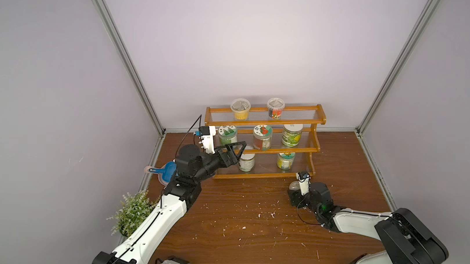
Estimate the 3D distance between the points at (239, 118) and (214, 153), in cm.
25.2
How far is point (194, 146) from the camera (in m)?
0.590
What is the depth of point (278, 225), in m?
0.878
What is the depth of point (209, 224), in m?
0.887
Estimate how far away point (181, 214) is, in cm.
54.6
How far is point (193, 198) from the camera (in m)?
0.574
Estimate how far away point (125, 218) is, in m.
0.737
